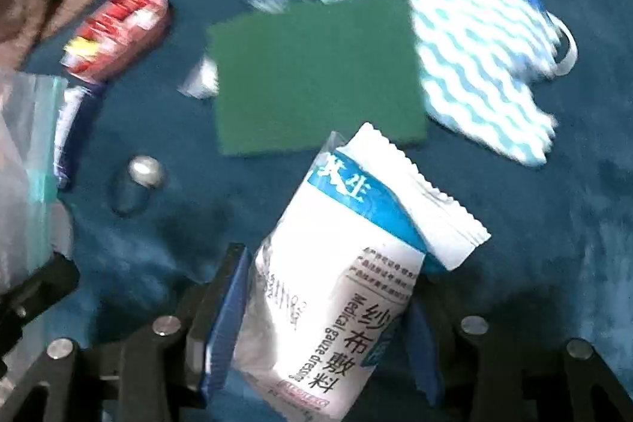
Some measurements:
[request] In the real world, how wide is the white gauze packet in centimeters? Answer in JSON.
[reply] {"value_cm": 4.6}
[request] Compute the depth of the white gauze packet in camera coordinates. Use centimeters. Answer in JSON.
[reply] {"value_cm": 9.5}
